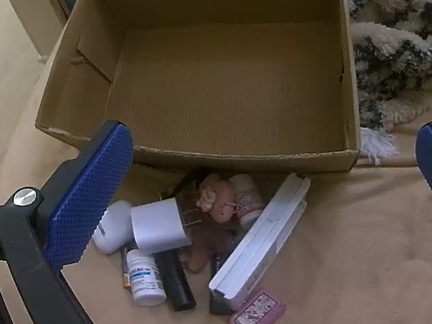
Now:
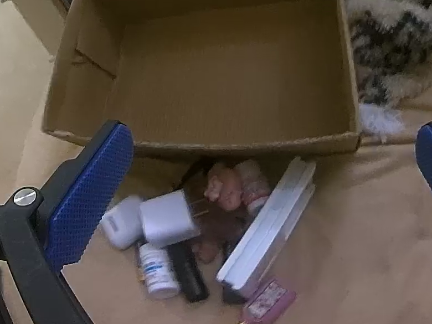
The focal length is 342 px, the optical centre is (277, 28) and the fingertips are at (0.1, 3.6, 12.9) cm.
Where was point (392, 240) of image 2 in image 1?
[384, 257]
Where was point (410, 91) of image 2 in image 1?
[404, 117]
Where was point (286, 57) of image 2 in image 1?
[287, 75]
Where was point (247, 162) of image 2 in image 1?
[241, 176]
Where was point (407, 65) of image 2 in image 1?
[403, 91]
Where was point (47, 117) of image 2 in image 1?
[42, 113]
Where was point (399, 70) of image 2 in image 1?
[394, 96]
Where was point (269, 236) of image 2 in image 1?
[263, 248]
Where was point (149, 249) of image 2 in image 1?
[136, 255]
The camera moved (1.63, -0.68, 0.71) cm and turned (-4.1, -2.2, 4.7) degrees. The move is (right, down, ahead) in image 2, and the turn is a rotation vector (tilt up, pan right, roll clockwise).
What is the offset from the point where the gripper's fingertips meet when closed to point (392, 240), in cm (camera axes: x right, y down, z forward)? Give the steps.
Match in image 1: (384, 257)
Lens distortion: too large to triangulate
Depth by eye ≈ 21.8 cm
Right of the camera ≈ 9.1 cm
Down from the camera ≈ 16.6 cm
Offset = (right, down, depth) - fingertips = (9.1, 16.6, 21.8) - (0.1, 3.6, 12.9) = (9.0, 13.0, 8.9) cm
Between the fingers? no
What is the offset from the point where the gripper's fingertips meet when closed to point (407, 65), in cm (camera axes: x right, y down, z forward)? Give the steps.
Match in image 1: (403, 91)
Lens distortion: small
With the camera's turn undone = (403, 91) rotated by (4.1, 2.2, -4.7) degrees = (421, 56)
Parallax in x = 421 - 407 = 14 px
Pixels from centre = 421 - 277 = 144 px
Depth = (focal length · move right - pixels from centre · move ahead) / parallax = (342 · 1.63 - 144 · 0.71) / 14 = (557.46 - 102.24) / 14 = 455.22 / 14 = 32.5 cm
Right of the camera ≈ 13.2 cm
Down from the camera ≈ 3.7 cm
Offset = (right, down, depth) - fingertips = (13.2, 3.7, 32.5) - (0.1, 3.6, 12.9) = (13.1, 0.1, 19.6) cm
Between the fingers? no
